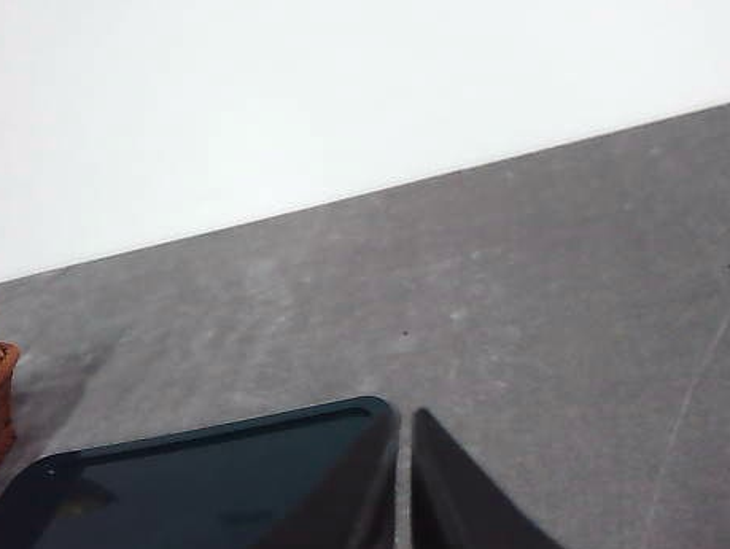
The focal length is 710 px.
Input: Compute the depth of the dark tray seen at column 180, row 519 in camera coordinates. Roughly is fine.
Output: 42 cm
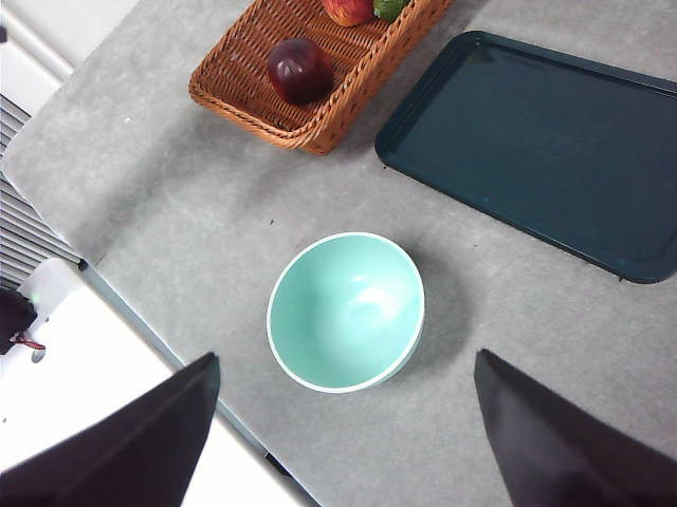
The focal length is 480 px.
Input: Compute the depth of the basket seen at column 349, row 79 in camera coordinates. Roughly is fine.
Output: 42 cm
